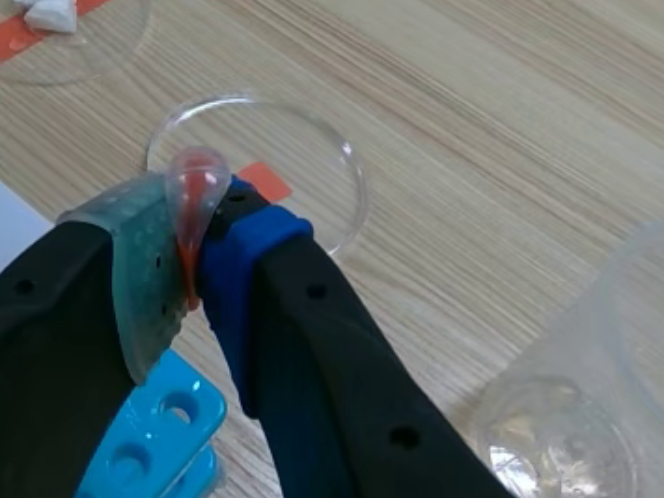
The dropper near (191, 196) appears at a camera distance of 112 mm.
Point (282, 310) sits 88 mm from the camera.
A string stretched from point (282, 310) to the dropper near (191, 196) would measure 33 mm.
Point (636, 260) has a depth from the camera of 216 mm.
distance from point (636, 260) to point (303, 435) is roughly 162 mm
